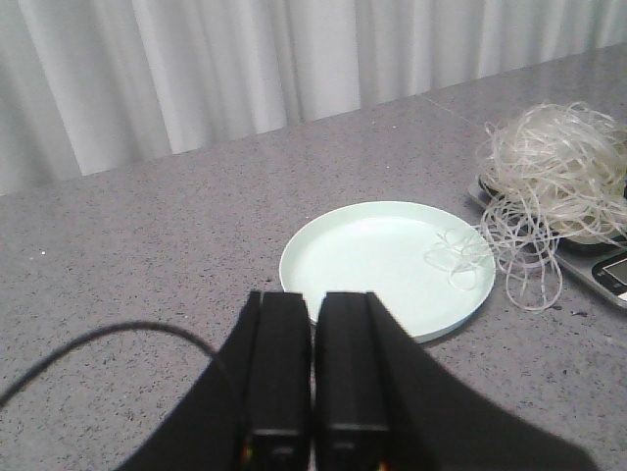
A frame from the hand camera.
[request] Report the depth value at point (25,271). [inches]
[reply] 19.6 inches.
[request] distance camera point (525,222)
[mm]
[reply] 419 millimetres.
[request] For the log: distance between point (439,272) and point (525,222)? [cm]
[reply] 8.6 centimetres.
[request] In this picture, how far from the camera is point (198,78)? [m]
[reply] 0.691 metres.
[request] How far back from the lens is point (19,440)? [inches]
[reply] 13.1 inches.
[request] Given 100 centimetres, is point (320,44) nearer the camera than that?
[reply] Yes.
